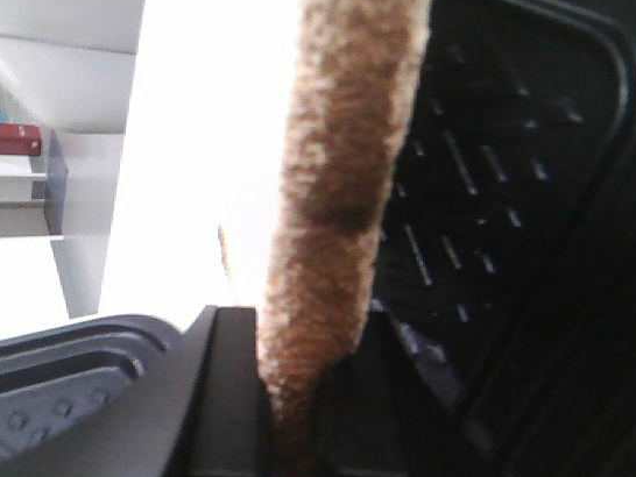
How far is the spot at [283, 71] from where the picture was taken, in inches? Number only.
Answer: 2.7
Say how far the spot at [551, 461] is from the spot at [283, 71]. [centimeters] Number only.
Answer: 9.4
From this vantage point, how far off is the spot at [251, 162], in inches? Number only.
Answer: 4.8
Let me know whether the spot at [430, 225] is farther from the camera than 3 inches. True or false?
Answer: True
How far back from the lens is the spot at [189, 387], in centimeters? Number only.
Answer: 8.3
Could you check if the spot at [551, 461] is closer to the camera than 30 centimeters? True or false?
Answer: True
